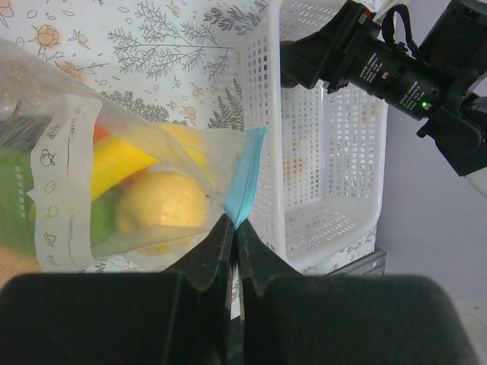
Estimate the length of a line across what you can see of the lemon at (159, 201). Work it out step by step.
Real size ≈ 4.4 cm
Endpoints: (156, 172), (162, 224)
Apparent size = √((162 - 156)² + (224 - 172)²) = 52 px
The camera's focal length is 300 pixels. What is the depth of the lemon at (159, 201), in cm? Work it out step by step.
Depth = focal length · real size / apparent size = 300 · 4.4 / 52 = 25.4 cm
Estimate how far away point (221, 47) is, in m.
0.397
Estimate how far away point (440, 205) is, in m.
0.701
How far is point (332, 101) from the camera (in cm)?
53.4
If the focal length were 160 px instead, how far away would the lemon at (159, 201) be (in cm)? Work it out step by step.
Depth = focal length · real size / apparent size = 160 · 4.4 / 52 = 13.5 cm
